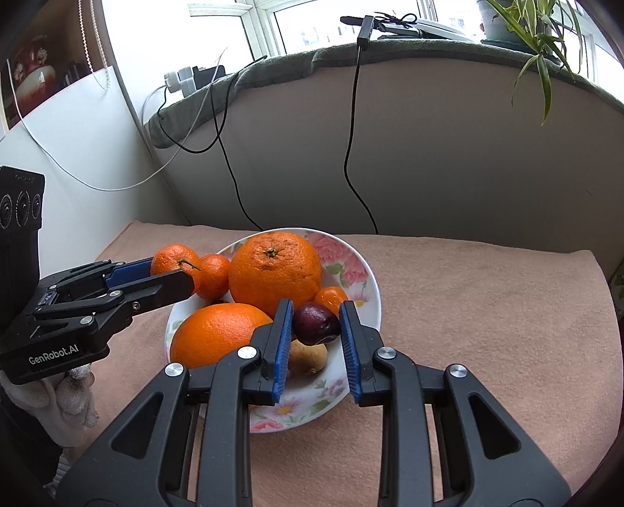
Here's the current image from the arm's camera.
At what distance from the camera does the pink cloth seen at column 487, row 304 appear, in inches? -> 6.0in
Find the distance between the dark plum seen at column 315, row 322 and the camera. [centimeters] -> 10.9cm
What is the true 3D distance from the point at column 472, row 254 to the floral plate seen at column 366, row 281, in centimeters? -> 11.4cm
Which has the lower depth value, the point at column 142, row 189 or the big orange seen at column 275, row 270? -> The big orange seen at column 275, row 270
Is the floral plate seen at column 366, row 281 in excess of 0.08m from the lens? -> Yes
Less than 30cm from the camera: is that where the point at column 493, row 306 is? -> Yes
